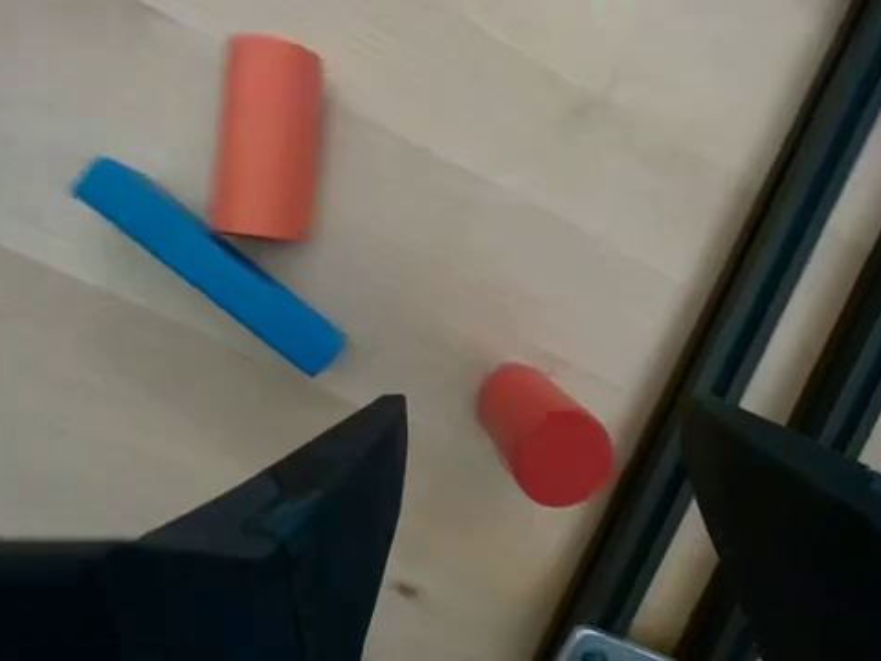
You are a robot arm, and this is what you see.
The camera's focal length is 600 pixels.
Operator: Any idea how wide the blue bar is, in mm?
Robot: 16 mm
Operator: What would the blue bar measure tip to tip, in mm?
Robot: 92 mm
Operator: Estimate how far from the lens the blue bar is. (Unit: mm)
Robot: 183 mm
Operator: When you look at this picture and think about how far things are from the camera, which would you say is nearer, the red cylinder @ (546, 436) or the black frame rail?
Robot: the red cylinder
